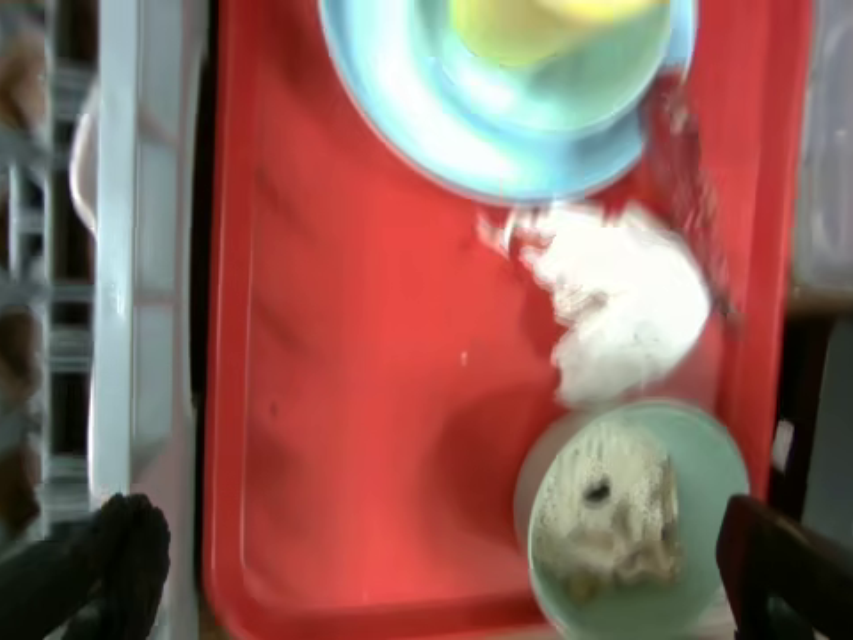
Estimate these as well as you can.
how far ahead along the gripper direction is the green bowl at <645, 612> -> 133 millimetres in the pointing direction.
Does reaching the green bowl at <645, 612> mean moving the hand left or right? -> That's right.
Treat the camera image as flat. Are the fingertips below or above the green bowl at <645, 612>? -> In the camera image, the fingertips are above the green bowl at <645, 612>.
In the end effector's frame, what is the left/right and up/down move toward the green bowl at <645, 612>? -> Move 108 millimetres right and 198 millimetres down.
